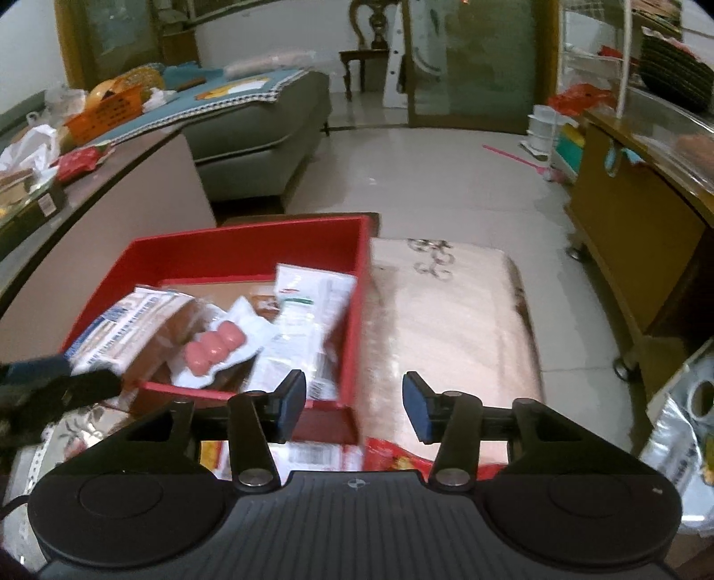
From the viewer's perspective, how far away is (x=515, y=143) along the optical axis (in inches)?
54.16

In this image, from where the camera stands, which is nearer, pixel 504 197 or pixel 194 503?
pixel 194 503

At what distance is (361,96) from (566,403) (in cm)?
256.5

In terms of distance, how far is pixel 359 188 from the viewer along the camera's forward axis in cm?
111.2

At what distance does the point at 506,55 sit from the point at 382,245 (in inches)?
65.02

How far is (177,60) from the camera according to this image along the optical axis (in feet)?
6.730

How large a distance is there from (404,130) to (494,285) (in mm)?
1528

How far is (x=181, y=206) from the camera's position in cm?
63.4

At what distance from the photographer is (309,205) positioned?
3.425 feet

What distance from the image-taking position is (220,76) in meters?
1.287

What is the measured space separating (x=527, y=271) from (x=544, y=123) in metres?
0.927

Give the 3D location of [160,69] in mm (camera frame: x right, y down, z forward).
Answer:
(-932, -1112, 1090)

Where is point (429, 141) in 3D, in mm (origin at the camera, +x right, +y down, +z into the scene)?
(346, -763, 1427)

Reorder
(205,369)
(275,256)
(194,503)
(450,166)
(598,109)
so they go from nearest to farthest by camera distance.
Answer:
(194,503) < (205,369) < (275,256) < (598,109) < (450,166)

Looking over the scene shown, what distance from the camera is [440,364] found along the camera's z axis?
26.9 cm

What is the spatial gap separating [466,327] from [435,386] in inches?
2.69

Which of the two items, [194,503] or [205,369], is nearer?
[194,503]

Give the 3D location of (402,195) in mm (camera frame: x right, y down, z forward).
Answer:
(153, -352, 1056)

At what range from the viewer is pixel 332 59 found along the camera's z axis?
2.271 metres

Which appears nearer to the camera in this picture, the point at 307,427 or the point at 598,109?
the point at 307,427

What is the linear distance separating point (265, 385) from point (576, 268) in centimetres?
83.0

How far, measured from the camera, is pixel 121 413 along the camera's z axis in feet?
0.839

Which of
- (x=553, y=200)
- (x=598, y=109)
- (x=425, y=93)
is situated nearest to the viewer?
(x=598, y=109)
